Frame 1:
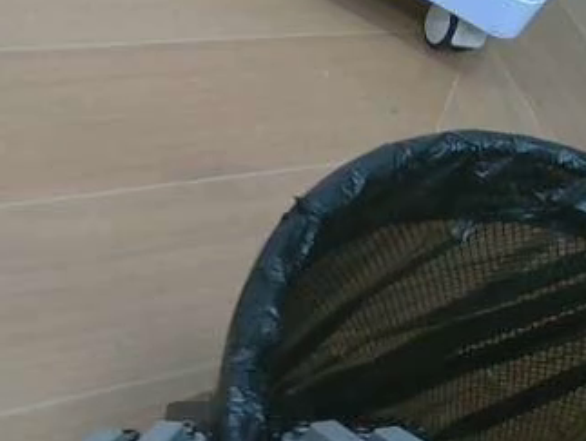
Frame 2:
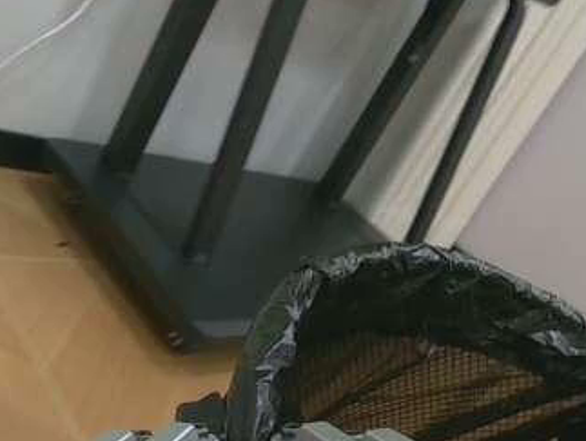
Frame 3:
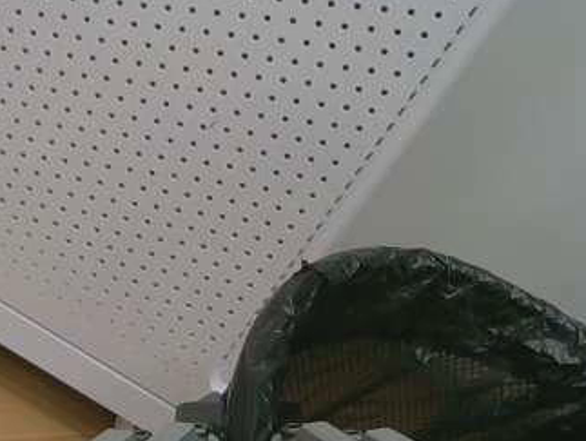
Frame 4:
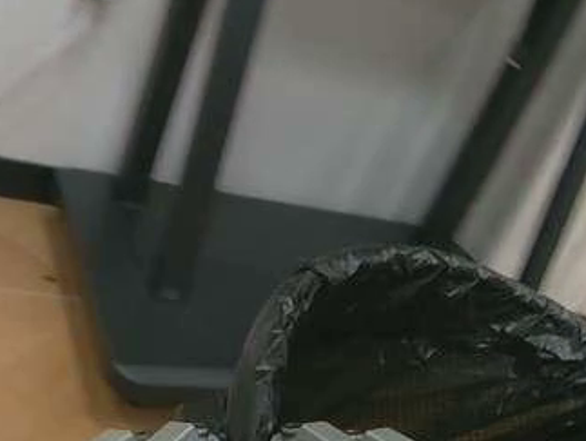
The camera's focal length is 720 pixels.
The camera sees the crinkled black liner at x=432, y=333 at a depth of 28.6 cm.
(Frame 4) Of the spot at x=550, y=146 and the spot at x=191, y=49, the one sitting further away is the spot at x=550, y=146.
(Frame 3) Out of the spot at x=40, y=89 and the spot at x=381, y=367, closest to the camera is the spot at x=381, y=367.
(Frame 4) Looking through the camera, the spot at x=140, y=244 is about 85.5 cm away.
